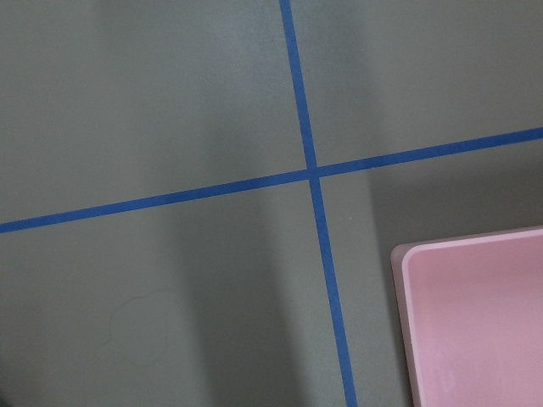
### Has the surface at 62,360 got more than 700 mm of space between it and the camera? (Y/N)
N.

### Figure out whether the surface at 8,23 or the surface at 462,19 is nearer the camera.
The surface at 462,19.

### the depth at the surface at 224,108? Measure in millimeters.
391 mm.

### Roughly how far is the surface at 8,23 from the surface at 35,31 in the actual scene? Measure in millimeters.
34 mm.

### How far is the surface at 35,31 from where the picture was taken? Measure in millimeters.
417 mm.

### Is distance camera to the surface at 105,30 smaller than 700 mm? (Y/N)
Y.

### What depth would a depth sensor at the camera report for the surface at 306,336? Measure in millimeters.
377 mm.

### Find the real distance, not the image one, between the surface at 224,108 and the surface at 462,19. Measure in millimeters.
241 mm.

